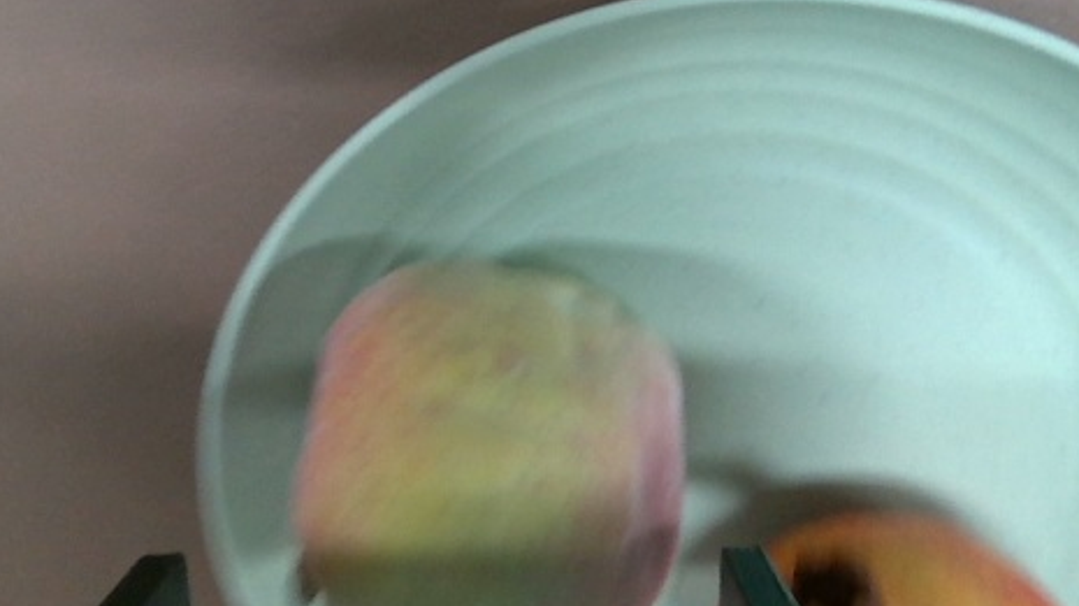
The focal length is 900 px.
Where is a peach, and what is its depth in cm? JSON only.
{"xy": [493, 465], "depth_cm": 14.7}
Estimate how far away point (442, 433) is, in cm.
14.8
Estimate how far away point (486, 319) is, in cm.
15.8
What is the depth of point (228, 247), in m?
0.209
